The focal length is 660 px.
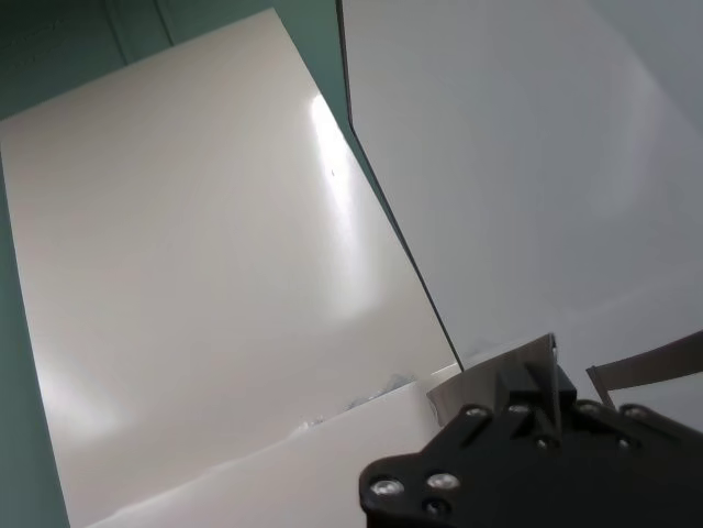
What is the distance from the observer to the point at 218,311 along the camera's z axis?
1.40 m

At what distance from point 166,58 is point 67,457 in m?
1.01

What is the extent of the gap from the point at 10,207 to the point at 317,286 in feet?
2.65

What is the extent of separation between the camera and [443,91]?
641 millimetres

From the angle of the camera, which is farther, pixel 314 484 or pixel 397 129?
pixel 314 484

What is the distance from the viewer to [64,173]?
163.3cm

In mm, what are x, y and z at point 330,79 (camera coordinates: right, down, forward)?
(-78, -485, 1675)

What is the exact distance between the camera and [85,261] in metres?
1.51

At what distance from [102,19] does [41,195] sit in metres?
0.56

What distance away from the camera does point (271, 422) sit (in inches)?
50.24

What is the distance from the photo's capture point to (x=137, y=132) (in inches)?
64.99

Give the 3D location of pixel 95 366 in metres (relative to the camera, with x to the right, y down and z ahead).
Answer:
(-0.554, 0.195, 1.394)

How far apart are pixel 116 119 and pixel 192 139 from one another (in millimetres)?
224

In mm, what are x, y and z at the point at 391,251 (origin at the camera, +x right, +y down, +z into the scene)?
(64, -45, 1395)

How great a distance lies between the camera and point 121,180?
1.59 metres

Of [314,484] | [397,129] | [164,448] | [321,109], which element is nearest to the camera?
[397,129]

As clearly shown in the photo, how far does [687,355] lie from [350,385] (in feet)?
3.26

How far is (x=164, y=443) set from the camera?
1.30 m

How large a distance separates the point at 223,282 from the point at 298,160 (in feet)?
1.10

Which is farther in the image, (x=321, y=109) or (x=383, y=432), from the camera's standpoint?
(x=321, y=109)

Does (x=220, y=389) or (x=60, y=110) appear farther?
(x=60, y=110)

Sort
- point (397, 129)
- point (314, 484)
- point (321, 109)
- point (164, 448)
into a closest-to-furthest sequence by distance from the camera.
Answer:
1. point (397, 129)
2. point (314, 484)
3. point (164, 448)
4. point (321, 109)

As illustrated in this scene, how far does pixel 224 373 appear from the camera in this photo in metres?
1.34
